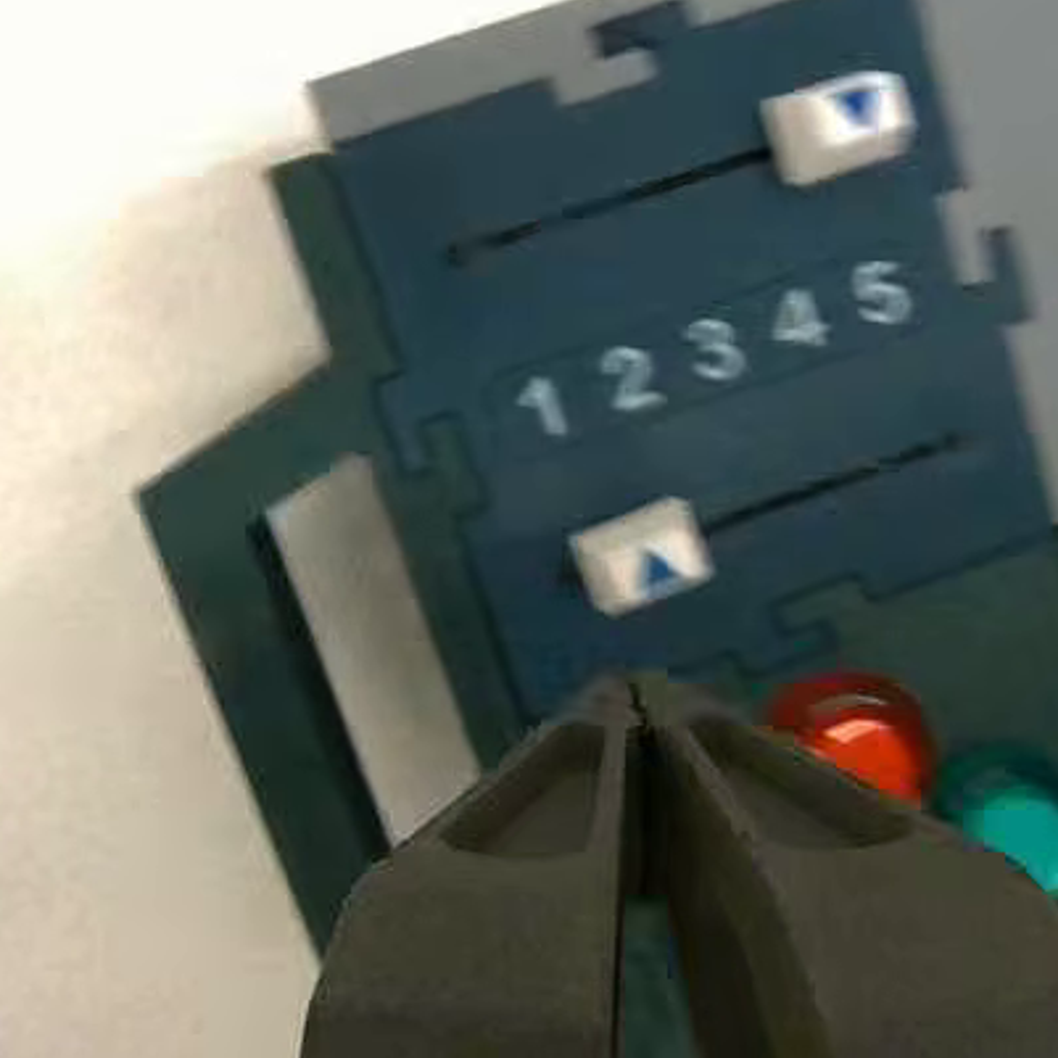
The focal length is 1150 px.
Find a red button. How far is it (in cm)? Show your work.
Location: (856, 734)
Edges: (789, 684), (936, 763)
Apparent span = sqrt((936 - 789)^2 + (763 - 684)^2) = 167 px
Physical span ≈ 2.9 cm
Depth = focal length * physical span / apparent span = 1150 * 2.9 / 167 = 20.0 cm
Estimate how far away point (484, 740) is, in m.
0.19
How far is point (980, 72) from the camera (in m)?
0.19
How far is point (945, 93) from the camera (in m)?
0.19
